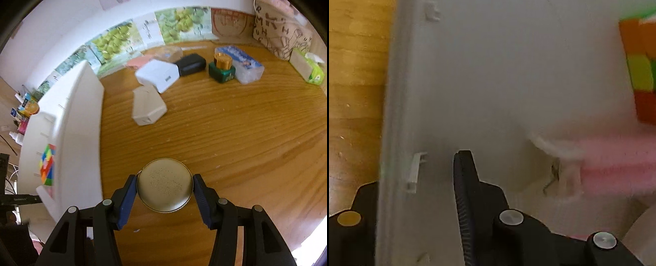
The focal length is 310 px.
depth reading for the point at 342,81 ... 253 mm
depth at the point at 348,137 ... 267 mm
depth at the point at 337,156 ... 268 mm
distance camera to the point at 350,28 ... 244 mm
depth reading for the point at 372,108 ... 266 mm
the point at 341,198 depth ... 279 mm
